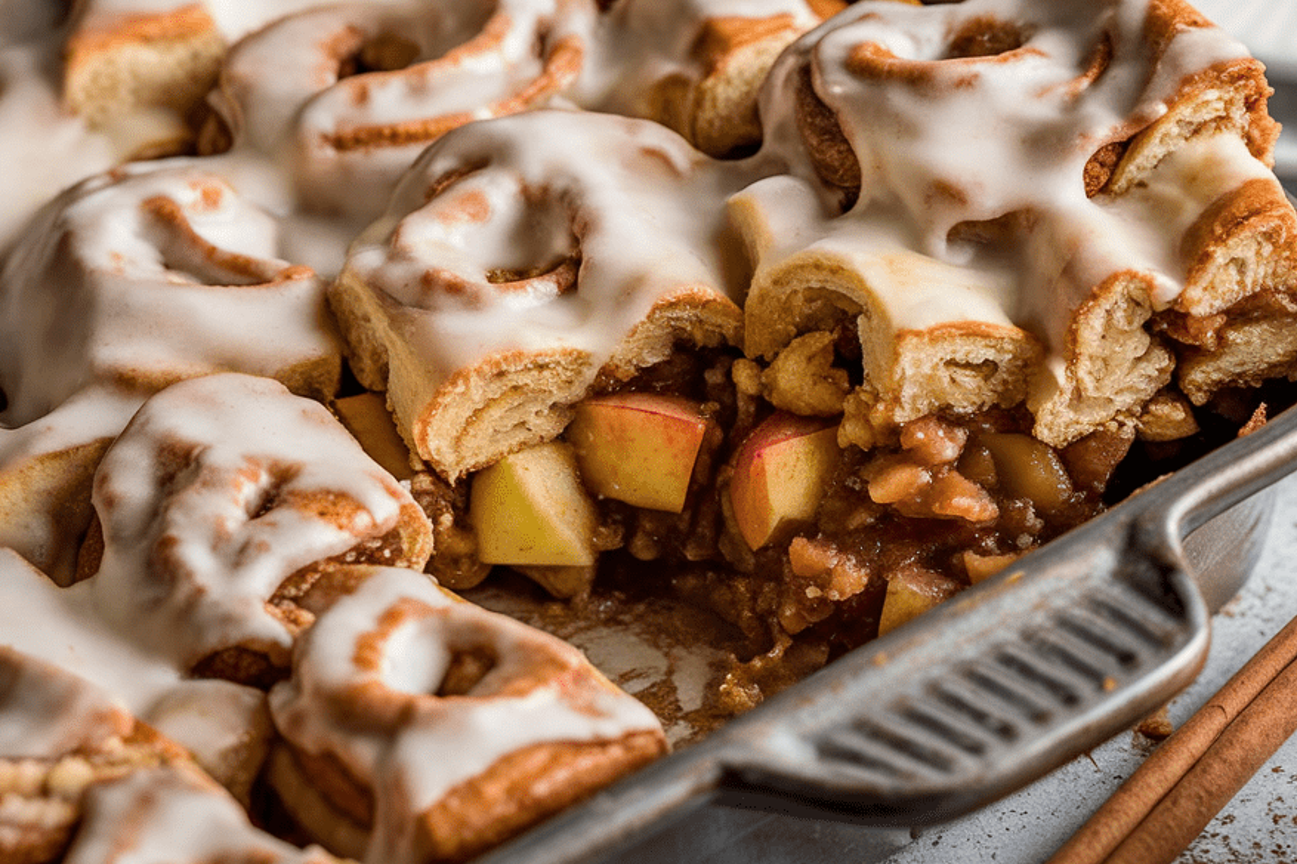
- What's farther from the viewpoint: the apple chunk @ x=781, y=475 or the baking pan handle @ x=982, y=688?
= apple chunk
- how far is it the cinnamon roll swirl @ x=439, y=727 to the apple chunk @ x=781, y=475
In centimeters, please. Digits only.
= 7.3
